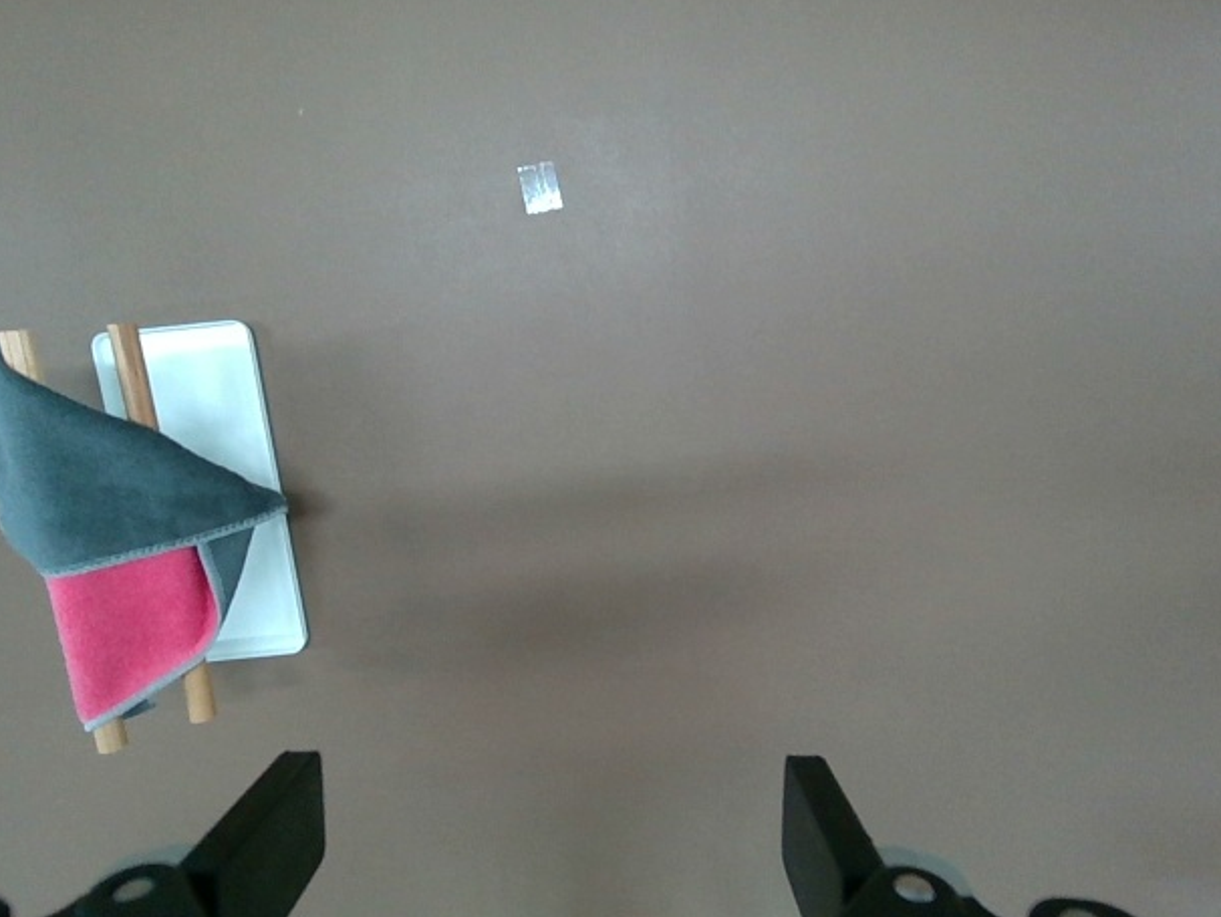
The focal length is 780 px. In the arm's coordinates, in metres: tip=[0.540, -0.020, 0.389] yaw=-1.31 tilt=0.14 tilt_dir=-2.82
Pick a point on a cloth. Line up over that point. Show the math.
Cloth: at (131, 527)
Spot straight below the gripper: (586, 438)
Offset right in the picture ~ -0.253 m
Offset up in the picture ~ -0.021 m
Picture right, in the arm's axes = (cos(yaw), sin(yaw)) = (cos(-1.31), sin(-1.31)) = (0.258, -0.966)
Picture up, in the arm's axes = (-sin(yaw), cos(yaw)) = (0.966, 0.258)
Move = offset right * picture right + offset up * picture up = -0.253 * (0.258, -0.966) + (-0.021) * (0.966, 0.258) = (-0.086, 0.239) m
Target = tip + move = (0.540, -0.020) + (-0.086, 0.239) = (0.454, 0.219) m
Length of the move = sqrt((-0.086)**2 + 0.239**2) = 0.254 m
Lined up to begin with (within 0.02 m)? 0.254 >= 0.02, so no
